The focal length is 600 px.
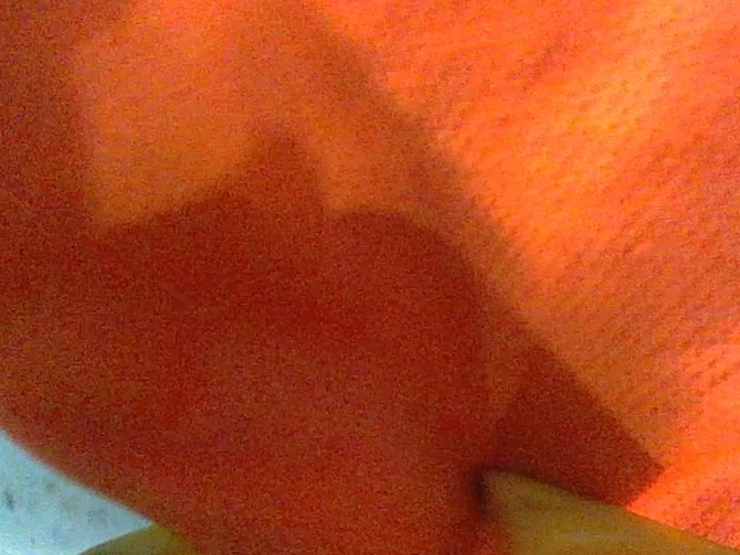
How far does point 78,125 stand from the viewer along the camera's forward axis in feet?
0.266

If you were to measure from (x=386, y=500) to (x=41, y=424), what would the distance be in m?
0.048

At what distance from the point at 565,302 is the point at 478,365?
0.049 feet

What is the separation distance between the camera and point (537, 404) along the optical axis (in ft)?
0.272

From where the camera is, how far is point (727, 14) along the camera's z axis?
7.3cm

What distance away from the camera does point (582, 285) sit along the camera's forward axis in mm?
80

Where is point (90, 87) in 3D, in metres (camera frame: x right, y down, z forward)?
(-0.037, -0.025, 0.080)

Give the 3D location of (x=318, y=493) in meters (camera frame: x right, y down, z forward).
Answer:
(-0.006, 0.026, 0.072)

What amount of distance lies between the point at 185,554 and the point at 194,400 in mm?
19

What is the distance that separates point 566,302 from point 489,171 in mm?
21

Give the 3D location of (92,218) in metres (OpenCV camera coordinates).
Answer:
(-0.037, -0.008, 0.082)

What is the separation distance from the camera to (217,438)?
77 millimetres

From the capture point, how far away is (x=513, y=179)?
7.8 cm

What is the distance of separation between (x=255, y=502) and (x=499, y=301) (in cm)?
4.1

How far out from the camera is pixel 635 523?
0.230ft

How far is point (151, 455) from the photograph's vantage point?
0.253 ft

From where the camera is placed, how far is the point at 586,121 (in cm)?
7.6

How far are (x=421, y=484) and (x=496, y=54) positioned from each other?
57 millimetres
